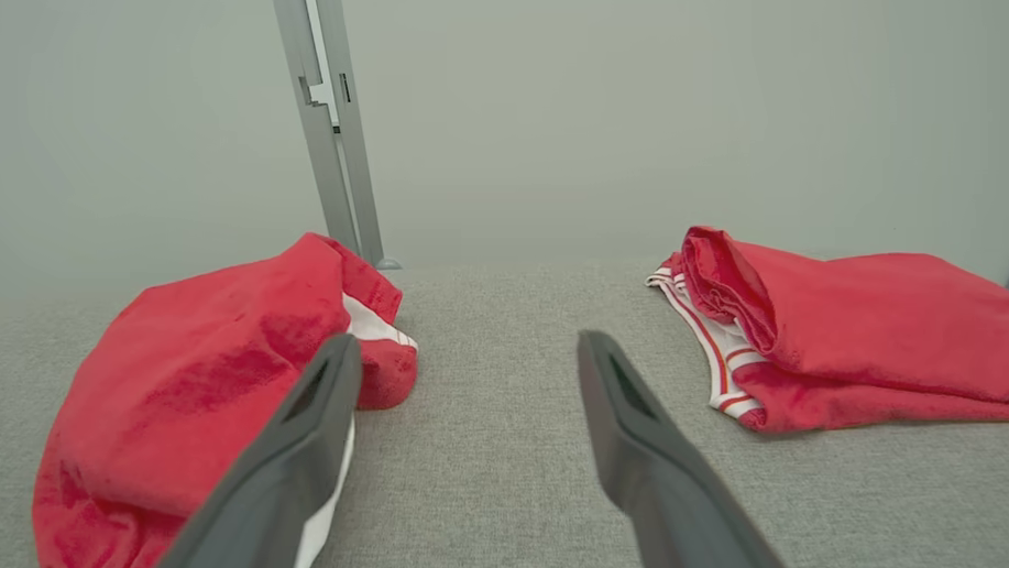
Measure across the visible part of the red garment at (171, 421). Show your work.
Actual size ≈ 20.8 cm
Opposite edges: (34, 525), (375, 269)
Apparent size = √((375 - 34)² + (525 - 269)²) = 426 px
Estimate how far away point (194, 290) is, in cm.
30.4
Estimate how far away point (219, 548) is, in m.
0.063
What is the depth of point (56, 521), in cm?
22.4
